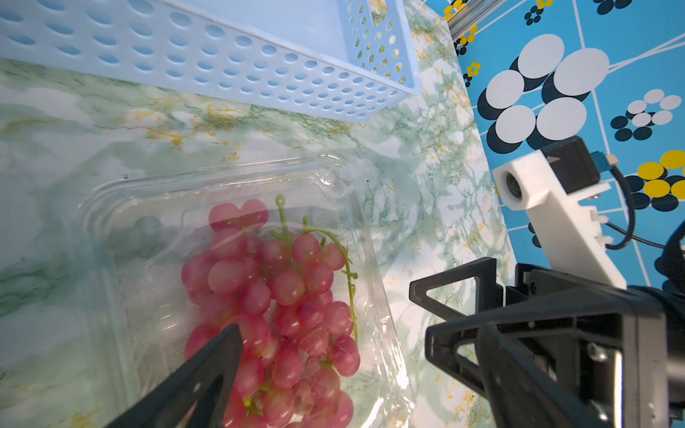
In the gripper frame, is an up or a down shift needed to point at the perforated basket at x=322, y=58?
up
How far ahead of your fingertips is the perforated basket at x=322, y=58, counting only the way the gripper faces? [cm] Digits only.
12.2
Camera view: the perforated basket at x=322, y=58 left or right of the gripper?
left
